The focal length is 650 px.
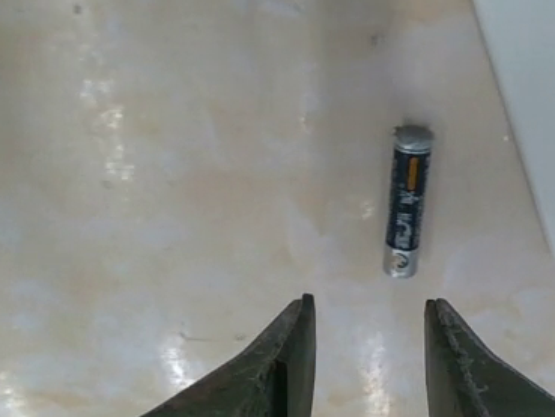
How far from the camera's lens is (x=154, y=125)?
0.18m

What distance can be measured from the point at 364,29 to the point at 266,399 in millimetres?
101

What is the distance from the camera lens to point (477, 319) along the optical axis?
191 mm

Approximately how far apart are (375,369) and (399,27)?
109 millimetres

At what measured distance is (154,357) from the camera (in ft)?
0.73

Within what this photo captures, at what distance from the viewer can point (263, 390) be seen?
0.09m

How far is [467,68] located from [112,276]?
0.12 meters

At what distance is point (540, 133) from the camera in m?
0.16

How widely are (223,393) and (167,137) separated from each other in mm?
104

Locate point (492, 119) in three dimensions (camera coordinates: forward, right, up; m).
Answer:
(0.162, 0.056, 0.023)

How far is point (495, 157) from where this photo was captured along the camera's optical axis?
0.546 feet

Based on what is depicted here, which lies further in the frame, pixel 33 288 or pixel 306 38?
pixel 33 288

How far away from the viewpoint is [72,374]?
235mm

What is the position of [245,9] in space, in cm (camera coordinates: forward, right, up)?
(16.3, -0.7, 4.9)

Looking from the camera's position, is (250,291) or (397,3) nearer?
(397,3)

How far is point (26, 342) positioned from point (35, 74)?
9.5 cm

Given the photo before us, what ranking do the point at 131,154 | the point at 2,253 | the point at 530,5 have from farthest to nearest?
the point at 2,253 > the point at 131,154 > the point at 530,5

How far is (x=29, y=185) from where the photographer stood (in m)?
0.20

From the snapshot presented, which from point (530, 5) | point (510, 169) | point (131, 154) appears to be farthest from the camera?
point (131, 154)

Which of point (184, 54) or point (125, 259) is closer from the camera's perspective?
point (184, 54)

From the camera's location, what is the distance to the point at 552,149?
0.16 meters

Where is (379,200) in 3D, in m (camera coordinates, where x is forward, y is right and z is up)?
(0.180, 0.029, 0.002)

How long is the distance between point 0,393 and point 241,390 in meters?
0.18
